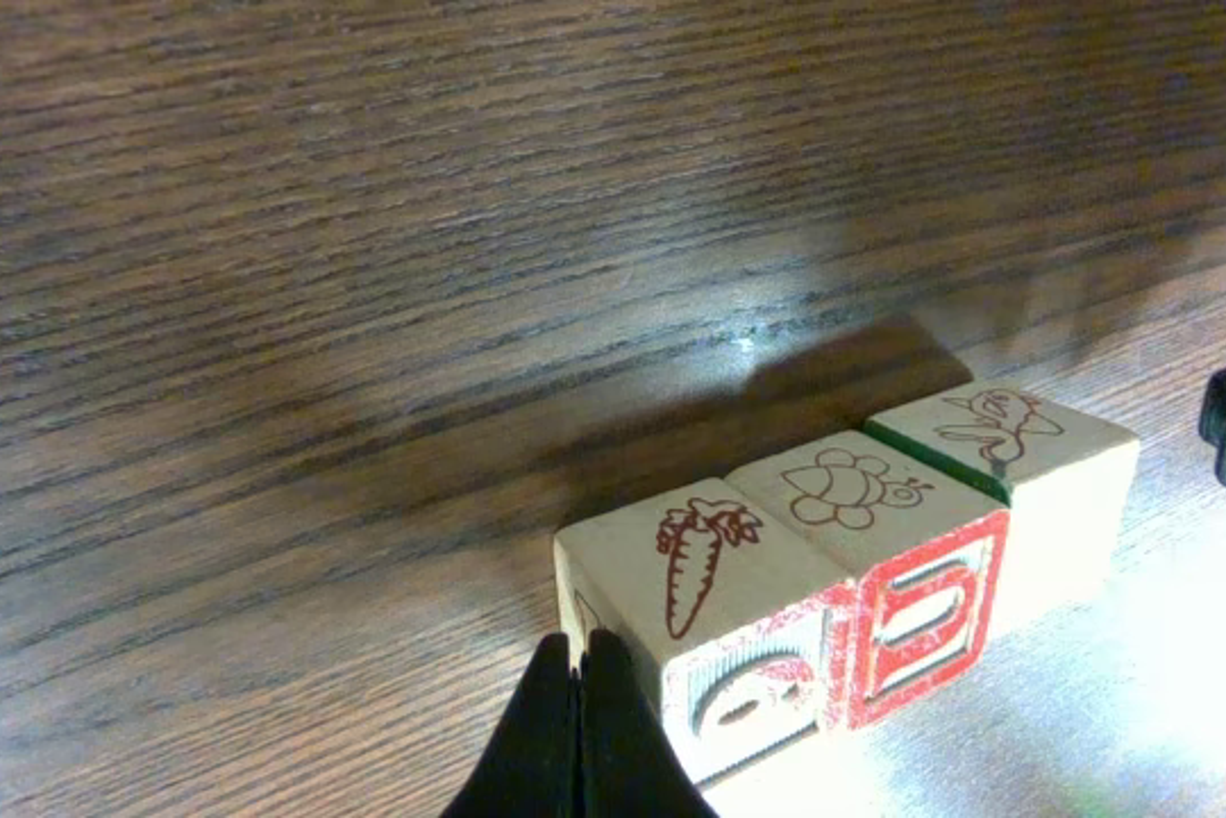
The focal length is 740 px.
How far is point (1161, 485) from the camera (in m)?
0.195
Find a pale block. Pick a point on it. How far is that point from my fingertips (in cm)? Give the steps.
Where the fingertips would meet: at (577, 672), depth ≈ 9.5 cm
Pale block: at (1050, 457), depth ≈ 11.5 cm
Forward = object depth − fingertip depth = 11.5 − 9.5 = 2.0 cm
Right of the fingertips ≈ 7.4 cm
Down from the fingertips ≈ -2.6 cm
Straight-line distance = √(forward² + right² + down²) = √(2.0² + 7.4² + (-2.6)²) = 8.1 cm
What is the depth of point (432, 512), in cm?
10.1
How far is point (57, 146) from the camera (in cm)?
7.0
